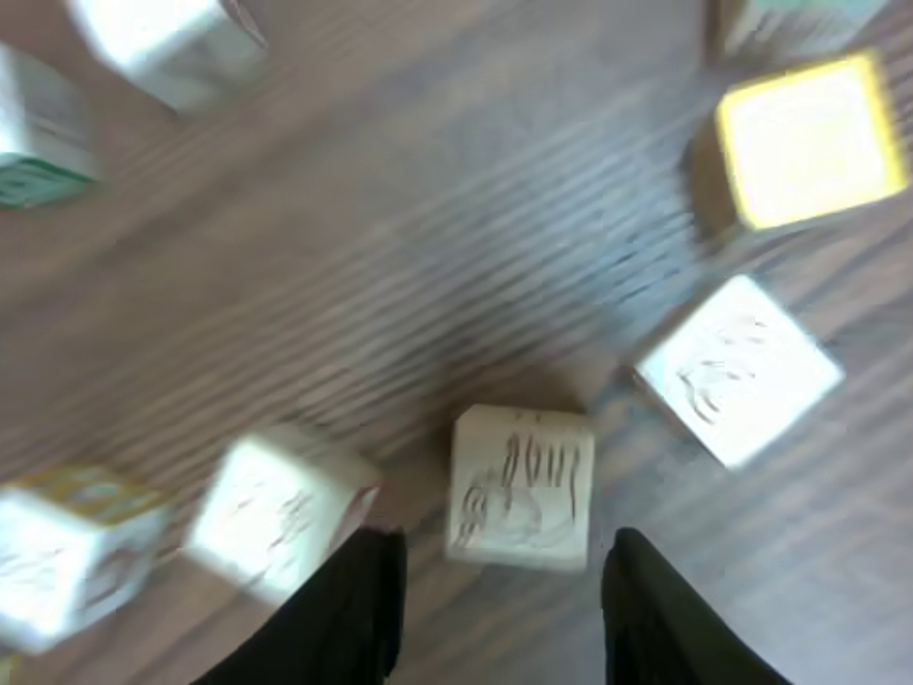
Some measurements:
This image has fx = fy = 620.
Operator: Does the numbered cube at x=737, y=370 fit in 6 cm of space side to side? Answer yes or no.
Robot: Yes
Operator: Which is the far one, the lettered cube at x=183, y=46 or the numbered cube at x=737, y=370?
Robot: lettered cube
